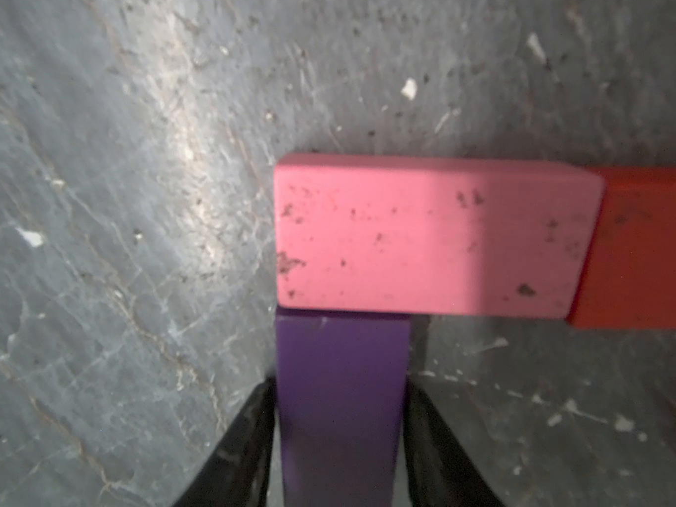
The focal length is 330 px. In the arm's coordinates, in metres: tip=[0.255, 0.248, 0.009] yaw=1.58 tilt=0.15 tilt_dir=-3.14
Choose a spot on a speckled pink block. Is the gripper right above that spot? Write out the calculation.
Speckled pink block: pixel (430, 237)
Where the gripper would land: (345, 400)
Error right in the picture ~ 0.016 m
Error up in the picture ~ 0.053 m
Picture right, in the arm's axes = (cos(yaw), sin(yaw)) = (cos(1.58), sin(1.58)) = (-0.009, 1.000)
Picture up, in the arm's axes = (-sin(yaw), cos(yaw)) = (-1.000, -0.009)
Move = error right * picture right + error up * picture up = 0.016 * (-0.009, 1.000) + 0.053 * (-1.000, -0.009) = (-0.053, 0.016) m
New position = tip + move = (0.255, 0.248) + (-0.053, 0.016) = (0.202, 0.264) m
Distance to move = sqrt((-0.053)**2 + 0.016**2) = 0.055 m
Lined up (within 0.02 m)? 0.055 >= 0.02, so no
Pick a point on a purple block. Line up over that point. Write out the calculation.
Purple block: pixel (340, 402)
Where the gripper would land: (345, 400)
Error right in the picture ~ -0.001 m
Error up in the picture ~ 0.013 m
Picture right, in the arm's axes = (cos(yaw), sin(yaw)) = (cos(1.58), sin(1.58)) = (-0.009, 1.000)
Picture up, in the arm's axes = (-sin(yaw), cos(yaw)) = (-1.000, -0.009)
Move = error right * picture right + error up * picture up = -0.001 * (-0.009, 1.000) + 0.013 * (-1.000, -0.009) = (-0.013, -0.001) m
New position = tip + move = (0.255, 0.248) + (-0.013, -0.001) = (0.242, 0.247) m
Distance to move = sqrt((-0.013)**2 + (-0.001)**2) = 0.013 m
Lined up before moving (within 0.02 m)? 0.013 < 0.02, so yes
